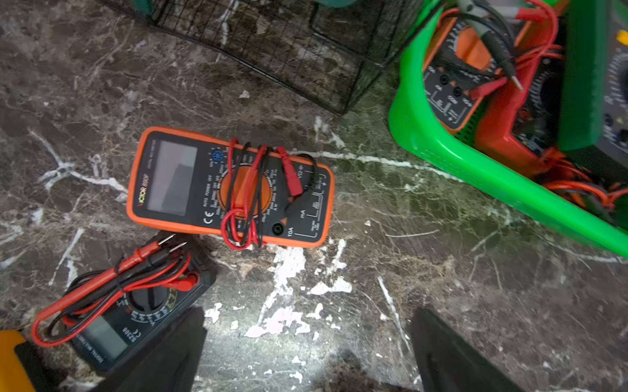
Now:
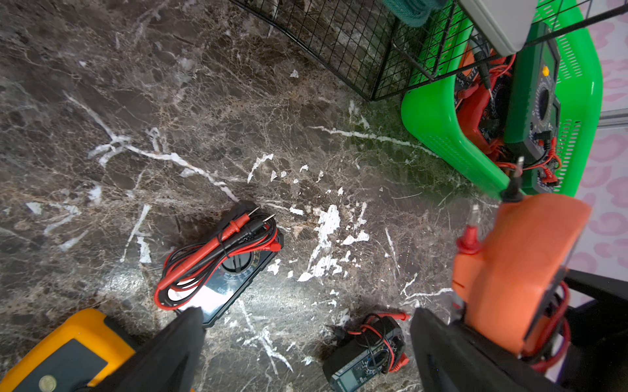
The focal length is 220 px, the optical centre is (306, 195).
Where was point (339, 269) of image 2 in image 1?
[305, 327]
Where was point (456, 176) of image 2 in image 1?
[501, 209]
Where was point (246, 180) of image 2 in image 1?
hidden
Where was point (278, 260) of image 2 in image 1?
[218, 304]
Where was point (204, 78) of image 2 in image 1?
[148, 107]
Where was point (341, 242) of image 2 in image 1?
[309, 290]
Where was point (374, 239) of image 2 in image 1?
[360, 291]
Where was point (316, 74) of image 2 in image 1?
[270, 93]
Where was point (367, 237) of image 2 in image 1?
[349, 287]
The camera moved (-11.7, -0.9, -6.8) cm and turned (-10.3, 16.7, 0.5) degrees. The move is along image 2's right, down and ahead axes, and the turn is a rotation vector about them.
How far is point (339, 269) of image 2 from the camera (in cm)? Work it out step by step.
Match in image 1: (305, 327)
Lens distortion: small, but non-square pixels can throw off triangulation
Depth by eye ≈ 31.1 cm
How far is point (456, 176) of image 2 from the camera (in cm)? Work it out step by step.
Match in image 1: (501, 209)
Lens distortion: small
Corrected for the turn = (501, 209) rotated by (10.3, -16.7, -0.5) degrees = (408, 169)
Parallax in x = 408 - 456 = -48 px
Pixels from centre = 408 - 306 = 102 px
Depth = (focal length × move right - pixels from centre × move ahead) / parallax = (220 × (-11.7) - 102 × (-6.8)) / (-48) = (-2574 - (-693.6)) / (-48) = -1880.4 / (-48) = 39.2 cm
